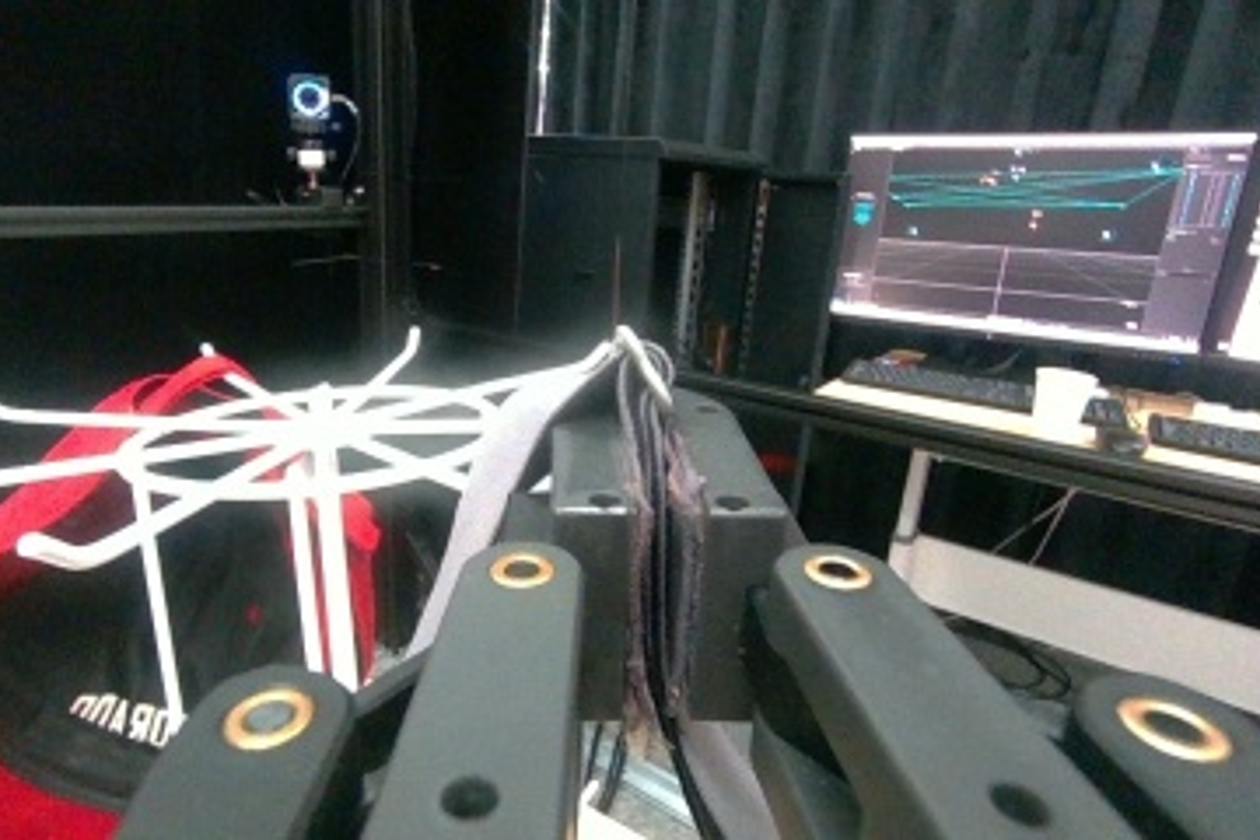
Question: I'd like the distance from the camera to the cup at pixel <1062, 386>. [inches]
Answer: 42.9

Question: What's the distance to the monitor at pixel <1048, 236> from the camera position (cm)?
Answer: 130.1

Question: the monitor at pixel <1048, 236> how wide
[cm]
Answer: 34.4

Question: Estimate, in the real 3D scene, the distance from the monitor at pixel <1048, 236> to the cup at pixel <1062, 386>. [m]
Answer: 0.361

